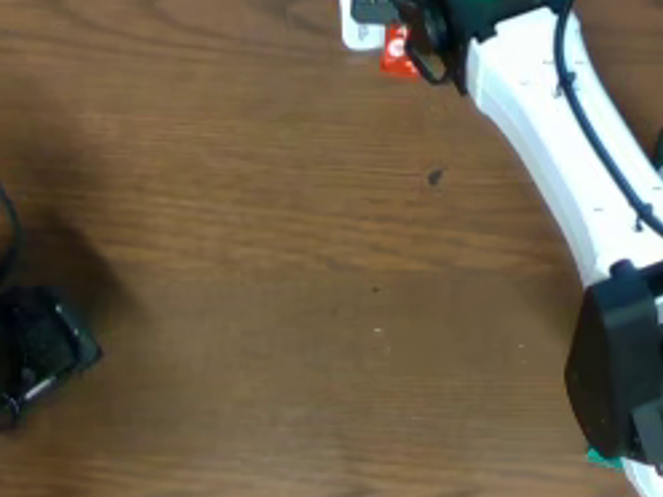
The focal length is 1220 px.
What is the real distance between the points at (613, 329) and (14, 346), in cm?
36.7
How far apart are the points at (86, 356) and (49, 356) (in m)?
0.028
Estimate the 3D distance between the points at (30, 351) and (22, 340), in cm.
0.9
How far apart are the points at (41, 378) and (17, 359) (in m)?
0.024
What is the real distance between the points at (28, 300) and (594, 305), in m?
0.368
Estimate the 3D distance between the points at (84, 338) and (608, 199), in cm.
35.2
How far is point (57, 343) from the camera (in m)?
0.782
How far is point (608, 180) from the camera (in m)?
0.655
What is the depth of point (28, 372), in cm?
77.9
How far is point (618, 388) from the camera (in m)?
0.639
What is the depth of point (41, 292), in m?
0.818
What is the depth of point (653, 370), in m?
0.639
